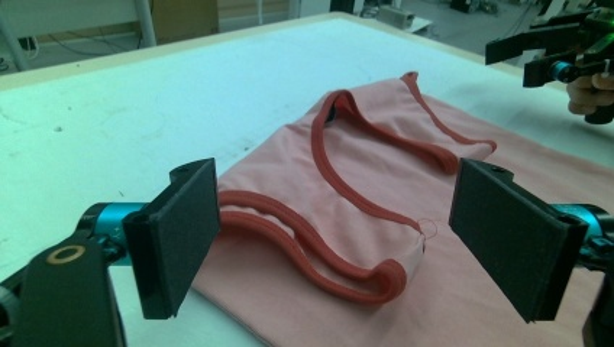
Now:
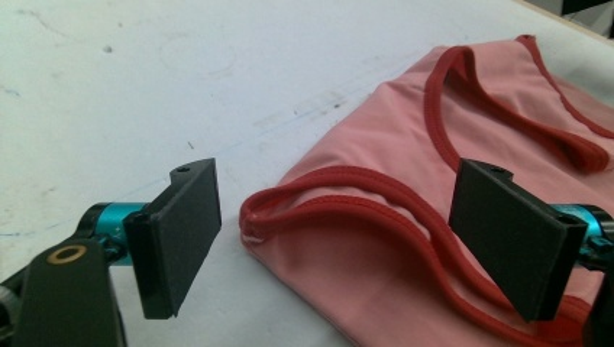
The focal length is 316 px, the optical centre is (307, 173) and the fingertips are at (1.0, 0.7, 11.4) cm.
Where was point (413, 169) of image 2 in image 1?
[284, 187]
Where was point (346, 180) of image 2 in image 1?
[229, 202]
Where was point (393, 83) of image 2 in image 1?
[290, 125]
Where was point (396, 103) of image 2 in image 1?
[290, 140]
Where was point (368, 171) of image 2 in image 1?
[243, 192]
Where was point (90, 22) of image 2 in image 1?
[44, 109]
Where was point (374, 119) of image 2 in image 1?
[263, 154]
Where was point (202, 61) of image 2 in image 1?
[136, 128]
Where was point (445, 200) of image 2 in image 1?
[315, 207]
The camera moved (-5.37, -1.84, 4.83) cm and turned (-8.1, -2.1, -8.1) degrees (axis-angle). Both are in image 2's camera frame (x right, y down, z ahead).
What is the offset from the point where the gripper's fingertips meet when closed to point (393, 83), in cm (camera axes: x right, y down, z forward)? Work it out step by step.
Match in image 1: (290, 125)
Lens distortion: small
Corrected for the turn = (290, 125) rotated by (8.1, 2.1, 8.1) degrees = (312, 77)
Parallax in x = 312 - 393 = -81 px
Pixels from centre = 312 - 307 = 5 px
Depth = (focal length * move right - pixels from centre * move ahead) / parallax = (316 * (-5.37) - 5 * 4.83) / (-81) = (-1696.92 - 24.15) / (-81) = -1721.07 / (-81) = 21.2 cm
Right of the camera = (x - centre x) * depth / focal length = (393 - 307) * 21.2 / 316 = 5.8 cm
Down from the camera = (y - centre y) * depth / focal length = (83 - 173) * 21.2 / 316 = -6.0 cm
Offset = (right, down, depth) - fingertips = (5.8, -6.0, 21.2) - (1.0, 0.7, 11.4) = (4.8, -6.7, 9.8) cm
Is that point where the fingertips would close? no
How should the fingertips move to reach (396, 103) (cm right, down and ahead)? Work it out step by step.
Match in image 1: (290, 140)
Lens distortion: small
Corrected for the turn = (290, 140) rotated by (8.1, 2.1, 8.1) degrees = (309, 93)
Parallax in x = 309 - 396 = -87 px
Pixels from centre = 309 - 307 = 2 px
Depth = (focal length * move right - pixels from centre * move ahead) / parallax = (316 * (-5.37) - 2 * 4.83) / (-87) = (-1696.92 - 9.66) / (-87) = -1706.58 / (-87) = 19.6 cm
Right of the camera = (x - centre x) * depth / focal length = (396 - 307) * 19.6 / 316 = 5.5 cm
Down from the camera = (y - centre y) * depth / focal length = (103 - 173) * 19.6 / 316 = -4.3 cm
Offset = (right, down, depth) - fingertips = (5.5, -4.3, 19.6) - (1.0, 0.7, 11.4) = (4.5, -5.0, 8.2) cm
Is that point where the fingertips would close? no
